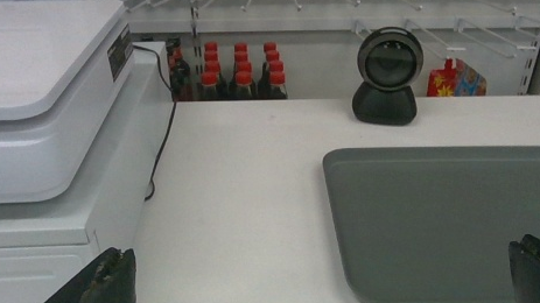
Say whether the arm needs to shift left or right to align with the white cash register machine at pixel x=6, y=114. left
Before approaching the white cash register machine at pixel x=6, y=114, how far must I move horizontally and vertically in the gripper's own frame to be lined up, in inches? left 7.0 and down 2.3
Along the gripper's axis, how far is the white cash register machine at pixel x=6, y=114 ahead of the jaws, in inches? 7.5
